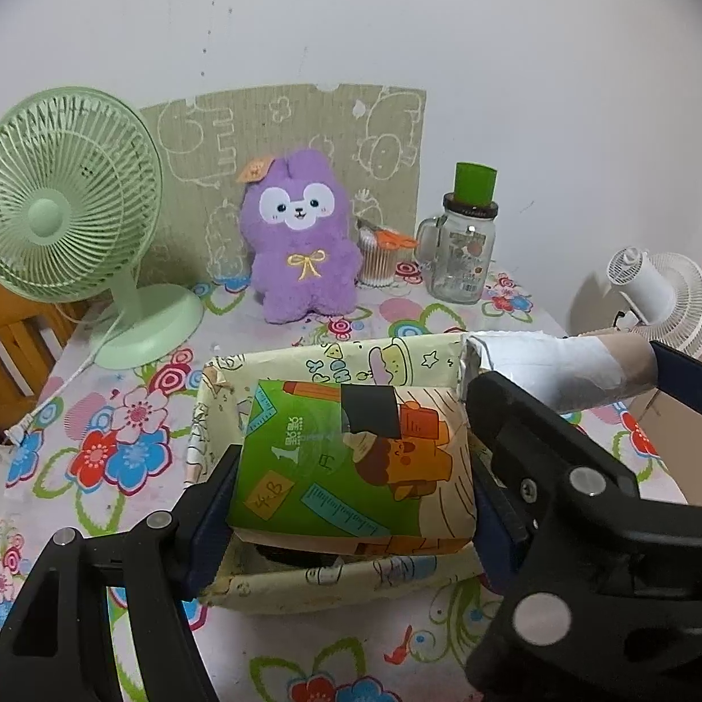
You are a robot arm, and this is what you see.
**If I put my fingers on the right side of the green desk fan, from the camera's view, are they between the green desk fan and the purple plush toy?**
yes

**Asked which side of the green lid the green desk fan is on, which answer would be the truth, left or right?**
left

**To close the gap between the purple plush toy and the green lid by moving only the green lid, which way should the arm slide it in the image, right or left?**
left

